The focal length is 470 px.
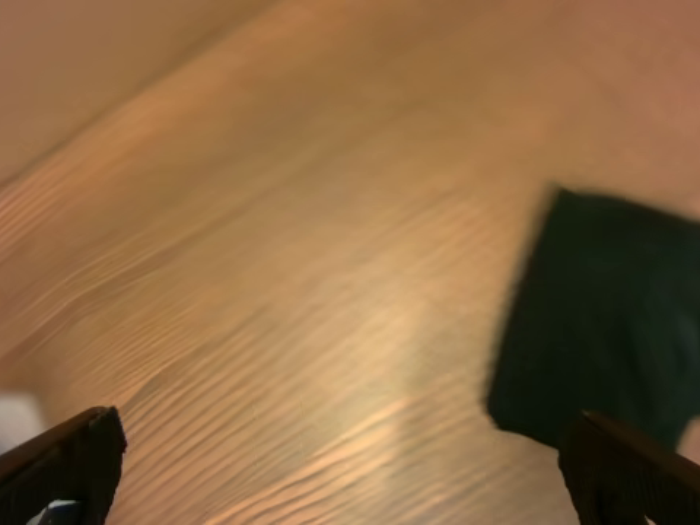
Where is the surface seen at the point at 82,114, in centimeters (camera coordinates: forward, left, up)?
(44.8, 25.8, 14.3)

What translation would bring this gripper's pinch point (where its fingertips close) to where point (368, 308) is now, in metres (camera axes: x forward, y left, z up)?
(0.275, -0.016, -0.001)

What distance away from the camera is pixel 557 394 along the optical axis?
332 mm

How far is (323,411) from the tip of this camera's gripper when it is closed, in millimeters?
274

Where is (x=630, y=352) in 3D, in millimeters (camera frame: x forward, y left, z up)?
(331, -195, -62)

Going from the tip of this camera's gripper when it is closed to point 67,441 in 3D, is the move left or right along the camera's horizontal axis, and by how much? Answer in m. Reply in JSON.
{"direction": "left", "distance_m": 0.044}

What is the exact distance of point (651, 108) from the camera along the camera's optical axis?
36.9 centimetres

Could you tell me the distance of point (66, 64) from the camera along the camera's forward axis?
0.402 meters

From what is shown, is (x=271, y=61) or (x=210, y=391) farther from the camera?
(x=271, y=61)

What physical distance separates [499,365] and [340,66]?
0.289 m

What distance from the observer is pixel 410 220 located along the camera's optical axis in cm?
38.0

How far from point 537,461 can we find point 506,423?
3.1 centimetres

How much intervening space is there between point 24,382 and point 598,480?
46.5cm

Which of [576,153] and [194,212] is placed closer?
[576,153]

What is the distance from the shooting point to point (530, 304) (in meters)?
0.350

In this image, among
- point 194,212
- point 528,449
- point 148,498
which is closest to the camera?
point 528,449

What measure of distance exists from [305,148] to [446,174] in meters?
0.124

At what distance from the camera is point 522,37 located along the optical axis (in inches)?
15.83

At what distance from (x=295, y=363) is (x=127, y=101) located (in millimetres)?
308

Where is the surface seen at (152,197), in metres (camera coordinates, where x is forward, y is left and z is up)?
(0.427, 0.180, 0.059)

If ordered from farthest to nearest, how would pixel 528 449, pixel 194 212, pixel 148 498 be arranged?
pixel 194 212
pixel 148 498
pixel 528 449

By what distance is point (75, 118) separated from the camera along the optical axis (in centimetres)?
44.7

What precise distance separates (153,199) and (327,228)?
0.166 metres

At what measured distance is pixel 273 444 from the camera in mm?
357

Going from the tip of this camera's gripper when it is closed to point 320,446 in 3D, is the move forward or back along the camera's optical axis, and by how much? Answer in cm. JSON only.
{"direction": "forward", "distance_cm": 25.6}

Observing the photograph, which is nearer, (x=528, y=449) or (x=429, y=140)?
(x=528, y=449)

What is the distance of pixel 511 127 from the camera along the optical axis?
0.385 meters
